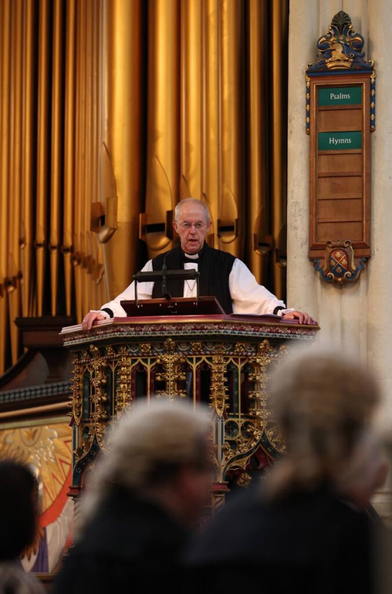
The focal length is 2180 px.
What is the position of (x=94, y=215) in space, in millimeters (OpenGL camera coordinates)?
(-680, 544, -14564)

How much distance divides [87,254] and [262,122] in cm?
225

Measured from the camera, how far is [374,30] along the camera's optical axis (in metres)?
12.9

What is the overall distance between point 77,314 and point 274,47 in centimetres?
278

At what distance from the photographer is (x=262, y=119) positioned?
14.1 metres

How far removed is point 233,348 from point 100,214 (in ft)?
17.5

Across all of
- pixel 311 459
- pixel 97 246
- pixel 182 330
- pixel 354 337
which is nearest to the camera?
pixel 311 459

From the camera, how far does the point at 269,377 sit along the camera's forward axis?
9.41 m

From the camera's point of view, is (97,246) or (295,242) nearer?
(295,242)

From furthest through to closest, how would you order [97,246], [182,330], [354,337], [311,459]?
[97,246], [354,337], [182,330], [311,459]

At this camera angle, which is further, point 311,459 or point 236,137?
point 236,137

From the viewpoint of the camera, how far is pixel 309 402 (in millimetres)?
3833

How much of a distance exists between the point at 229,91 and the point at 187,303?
481cm

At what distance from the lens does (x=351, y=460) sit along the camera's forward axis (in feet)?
12.7

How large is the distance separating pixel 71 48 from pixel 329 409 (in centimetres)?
1290

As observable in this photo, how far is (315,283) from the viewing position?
12858 millimetres

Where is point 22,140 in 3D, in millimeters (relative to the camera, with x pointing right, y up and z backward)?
(-1331, 1198, -16712)

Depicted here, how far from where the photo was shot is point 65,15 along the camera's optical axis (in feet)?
55.1

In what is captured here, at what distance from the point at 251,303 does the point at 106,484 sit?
720cm

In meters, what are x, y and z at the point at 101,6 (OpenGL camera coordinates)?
(-0.68, 2.09, -15.74)

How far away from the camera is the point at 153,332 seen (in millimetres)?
9201

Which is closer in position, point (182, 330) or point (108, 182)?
point (182, 330)

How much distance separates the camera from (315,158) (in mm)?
12934
